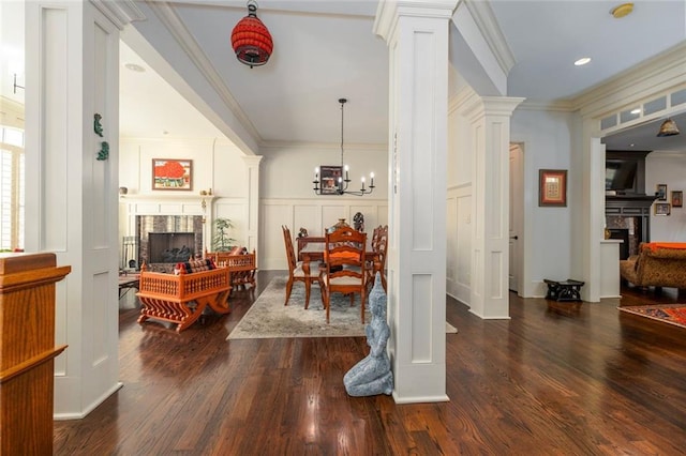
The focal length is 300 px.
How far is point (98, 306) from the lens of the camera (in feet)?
5.91

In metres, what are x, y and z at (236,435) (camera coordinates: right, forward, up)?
(-0.55, 1.54, -1.06)

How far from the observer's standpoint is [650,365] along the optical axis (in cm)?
231

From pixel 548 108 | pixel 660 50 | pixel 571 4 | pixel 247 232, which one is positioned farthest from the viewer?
pixel 247 232

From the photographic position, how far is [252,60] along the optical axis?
7.24 ft

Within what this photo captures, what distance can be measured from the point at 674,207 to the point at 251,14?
10606mm

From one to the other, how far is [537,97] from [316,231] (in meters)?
4.75

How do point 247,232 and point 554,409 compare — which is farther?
point 247,232

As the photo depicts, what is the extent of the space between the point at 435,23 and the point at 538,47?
6.48 feet

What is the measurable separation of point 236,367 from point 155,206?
5.72 metres

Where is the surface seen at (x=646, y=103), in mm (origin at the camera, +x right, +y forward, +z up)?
(3665, 3639, 1506)

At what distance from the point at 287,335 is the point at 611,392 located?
2450 millimetres

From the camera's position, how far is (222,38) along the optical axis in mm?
2889

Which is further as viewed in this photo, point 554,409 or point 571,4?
point 571,4

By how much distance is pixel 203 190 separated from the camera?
6.82 metres

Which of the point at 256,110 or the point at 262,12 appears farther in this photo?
the point at 256,110

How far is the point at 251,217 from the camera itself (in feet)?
22.0

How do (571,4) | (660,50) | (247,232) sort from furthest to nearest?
(247,232), (660,50), (571,4)

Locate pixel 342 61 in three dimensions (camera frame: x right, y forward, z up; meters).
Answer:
(-0.01, 3.32, 1.83)

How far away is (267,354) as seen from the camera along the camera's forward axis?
2.48m

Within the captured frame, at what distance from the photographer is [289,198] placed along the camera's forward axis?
22.8 ft

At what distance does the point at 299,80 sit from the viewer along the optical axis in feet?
12.4

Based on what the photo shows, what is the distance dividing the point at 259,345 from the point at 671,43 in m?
5.00
